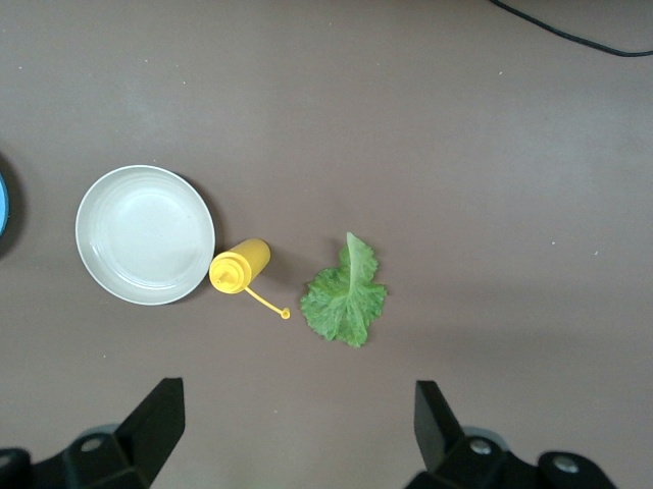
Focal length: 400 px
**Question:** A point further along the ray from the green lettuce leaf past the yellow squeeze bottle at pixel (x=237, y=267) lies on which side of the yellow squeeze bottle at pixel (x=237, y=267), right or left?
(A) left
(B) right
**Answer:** A

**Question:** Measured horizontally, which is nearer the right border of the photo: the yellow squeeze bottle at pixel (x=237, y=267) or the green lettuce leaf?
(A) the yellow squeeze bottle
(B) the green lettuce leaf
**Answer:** B

